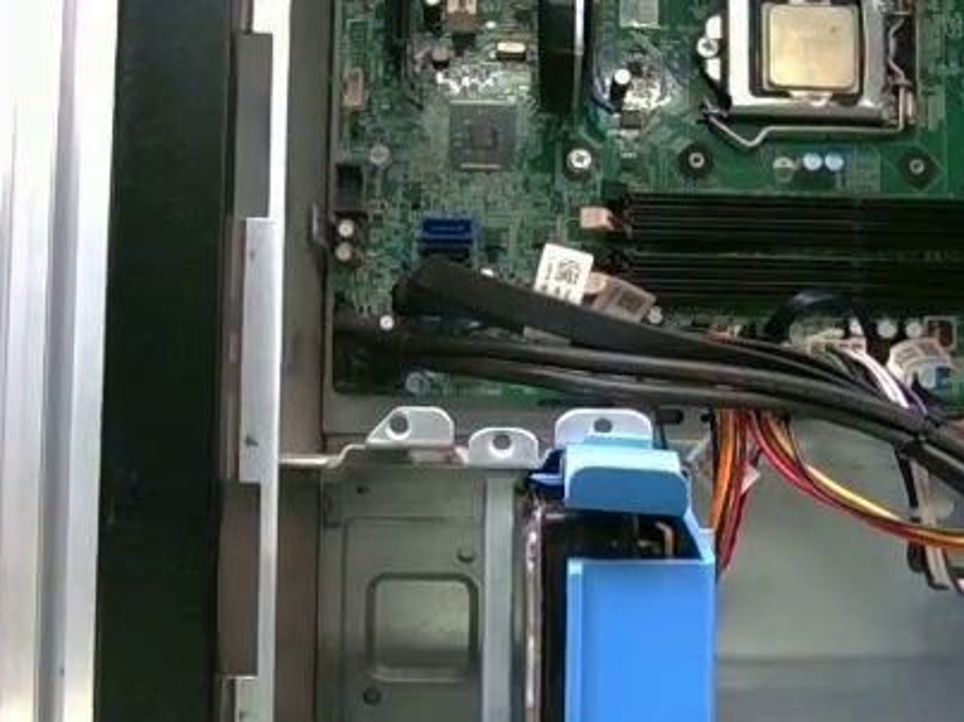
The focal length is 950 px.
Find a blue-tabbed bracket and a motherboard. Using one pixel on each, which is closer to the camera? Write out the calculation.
Blue-tabbed bracket: pixel (637, 610), depth ≈ 12.5 cm
Motherboard: pixel (723, 80), depth ≈ 31.4 cm
Depths: 12.5 < 31.4
Answer: blue-tabbed bracket
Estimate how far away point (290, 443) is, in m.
0.17
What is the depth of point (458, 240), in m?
0.31
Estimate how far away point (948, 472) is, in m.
0.25
